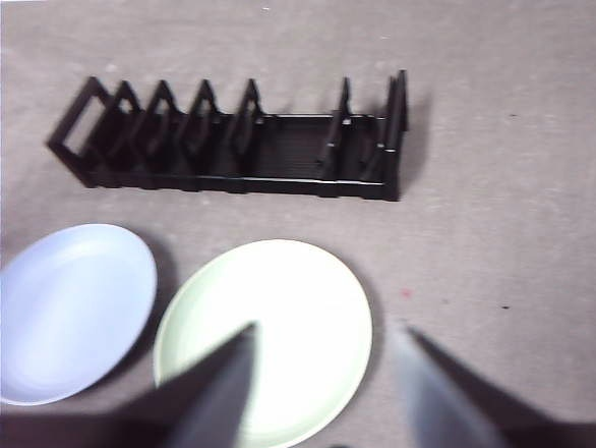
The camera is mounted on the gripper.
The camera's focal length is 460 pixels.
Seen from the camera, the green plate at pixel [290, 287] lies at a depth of 47 cm.
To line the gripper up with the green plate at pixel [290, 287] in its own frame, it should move 4 cm to the left and 14 cm down.
